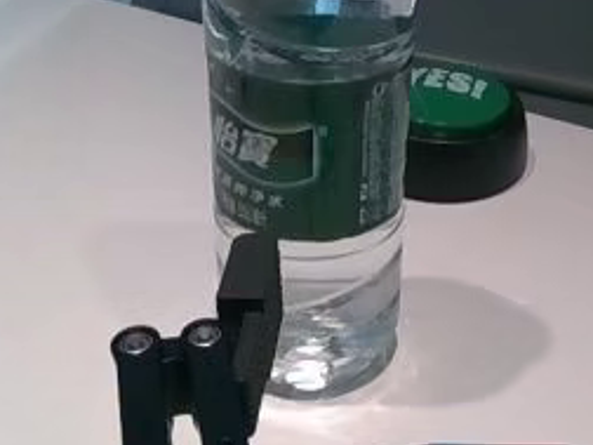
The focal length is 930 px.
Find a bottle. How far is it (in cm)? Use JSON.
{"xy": [309, 43], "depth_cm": 24.4}
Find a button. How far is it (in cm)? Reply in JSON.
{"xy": [460, 128], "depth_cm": 41.1}
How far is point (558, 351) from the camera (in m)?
0.341
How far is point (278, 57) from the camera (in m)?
0.246
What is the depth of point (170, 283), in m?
0.360
